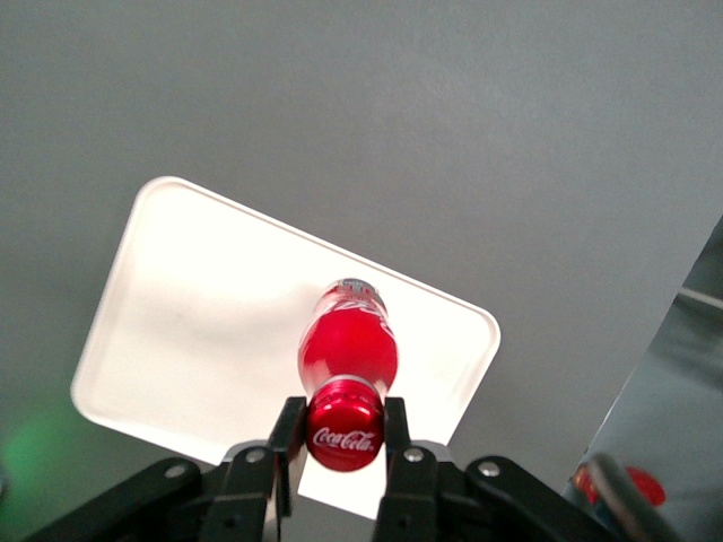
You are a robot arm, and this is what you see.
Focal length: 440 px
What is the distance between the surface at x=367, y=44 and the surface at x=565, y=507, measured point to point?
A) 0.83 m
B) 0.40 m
B) 0.40 m
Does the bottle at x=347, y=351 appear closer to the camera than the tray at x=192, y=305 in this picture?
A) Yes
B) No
A) Yes
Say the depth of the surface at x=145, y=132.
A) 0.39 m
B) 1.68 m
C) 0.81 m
A) 0.39 m
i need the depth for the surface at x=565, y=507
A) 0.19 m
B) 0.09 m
B) 0.09 m
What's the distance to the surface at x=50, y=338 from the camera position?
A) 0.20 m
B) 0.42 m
B) 0.42 m
